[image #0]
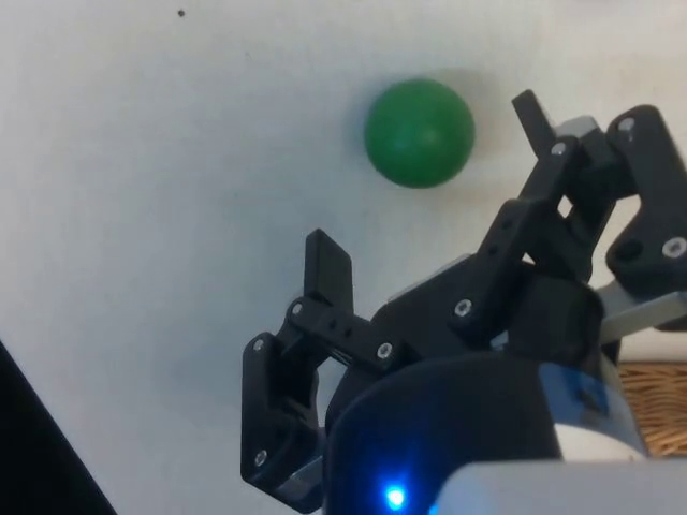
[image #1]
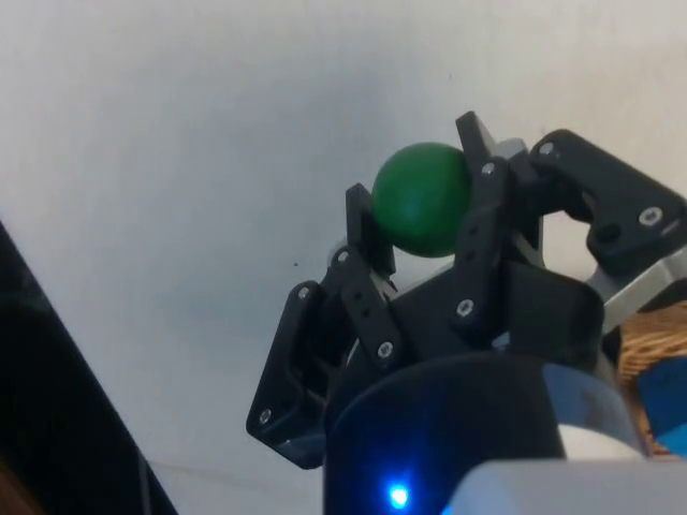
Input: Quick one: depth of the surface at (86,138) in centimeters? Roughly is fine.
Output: 37
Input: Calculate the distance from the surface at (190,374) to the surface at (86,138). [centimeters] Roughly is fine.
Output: 20
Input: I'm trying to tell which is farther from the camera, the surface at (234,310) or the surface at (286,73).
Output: surface at (234,310)
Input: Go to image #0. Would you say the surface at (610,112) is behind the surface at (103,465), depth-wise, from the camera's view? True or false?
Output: False
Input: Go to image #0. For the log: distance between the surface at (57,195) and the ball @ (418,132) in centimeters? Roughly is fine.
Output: 19
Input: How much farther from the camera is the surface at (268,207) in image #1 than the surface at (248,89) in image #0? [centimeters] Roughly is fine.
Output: 11
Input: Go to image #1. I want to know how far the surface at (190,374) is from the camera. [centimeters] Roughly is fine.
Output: 50
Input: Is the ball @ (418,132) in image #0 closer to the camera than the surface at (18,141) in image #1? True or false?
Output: True
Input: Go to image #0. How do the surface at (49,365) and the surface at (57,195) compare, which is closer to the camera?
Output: surface at (57,195)
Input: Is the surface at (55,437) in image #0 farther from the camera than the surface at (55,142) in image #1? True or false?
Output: True
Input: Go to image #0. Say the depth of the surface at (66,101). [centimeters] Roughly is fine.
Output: 29
